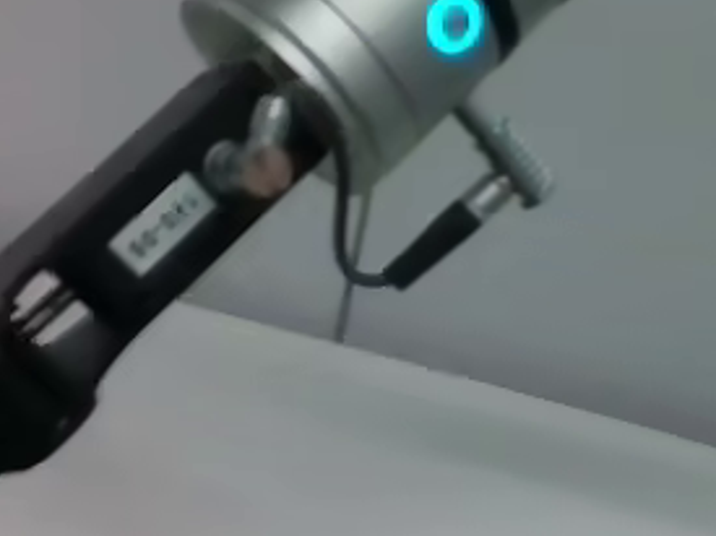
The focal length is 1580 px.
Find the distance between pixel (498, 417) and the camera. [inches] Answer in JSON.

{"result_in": 30.6}

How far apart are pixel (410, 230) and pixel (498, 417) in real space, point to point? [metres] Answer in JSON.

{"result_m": 0.116}

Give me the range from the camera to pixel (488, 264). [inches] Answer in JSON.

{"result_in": 32.7}

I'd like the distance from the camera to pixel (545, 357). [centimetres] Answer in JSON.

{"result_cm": 83.4}

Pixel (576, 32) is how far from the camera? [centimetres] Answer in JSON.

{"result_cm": 78.6}

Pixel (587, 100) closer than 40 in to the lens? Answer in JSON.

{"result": true}

